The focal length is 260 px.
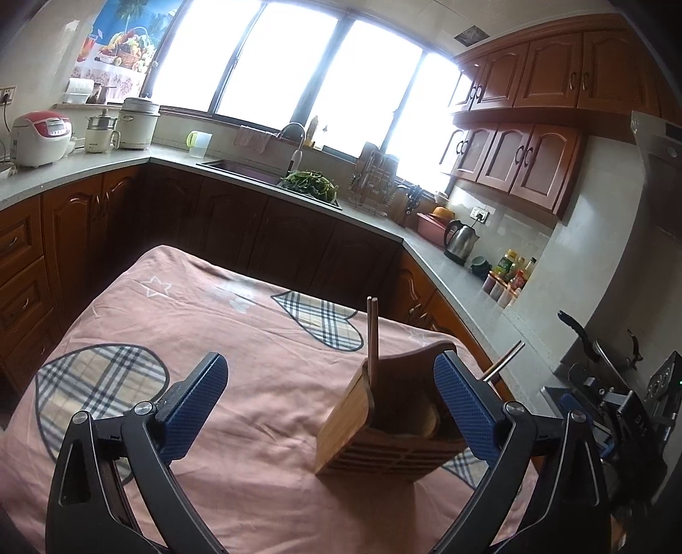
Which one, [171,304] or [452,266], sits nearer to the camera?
[171,304]

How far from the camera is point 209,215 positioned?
1.201 meters

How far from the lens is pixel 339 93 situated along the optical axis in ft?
5.188

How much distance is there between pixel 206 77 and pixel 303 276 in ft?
5.656

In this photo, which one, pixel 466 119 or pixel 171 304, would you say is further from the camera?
pixel 466 119

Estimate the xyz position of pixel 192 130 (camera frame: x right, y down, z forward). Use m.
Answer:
(-0.949, -1.041, 1.440)

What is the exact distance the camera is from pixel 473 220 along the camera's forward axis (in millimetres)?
1569

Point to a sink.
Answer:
(243, 168)

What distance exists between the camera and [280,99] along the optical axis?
62.05 inches

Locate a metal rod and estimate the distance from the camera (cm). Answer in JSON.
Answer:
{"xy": [505, 360], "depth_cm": 24.1}

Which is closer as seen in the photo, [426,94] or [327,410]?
[327,410]

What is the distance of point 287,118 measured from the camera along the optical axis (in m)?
1.648

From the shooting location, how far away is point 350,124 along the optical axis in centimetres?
169.3

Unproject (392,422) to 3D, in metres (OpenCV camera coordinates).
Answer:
(0.063, 0.140, 0.226)

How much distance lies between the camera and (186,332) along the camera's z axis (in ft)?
1.118

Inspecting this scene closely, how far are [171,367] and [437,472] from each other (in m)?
0.391

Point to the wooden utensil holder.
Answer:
(384, 431)

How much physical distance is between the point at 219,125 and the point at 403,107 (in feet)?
4.403

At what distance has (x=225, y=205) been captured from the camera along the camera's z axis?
118.5 centimetres

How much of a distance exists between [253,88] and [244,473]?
213.1cm
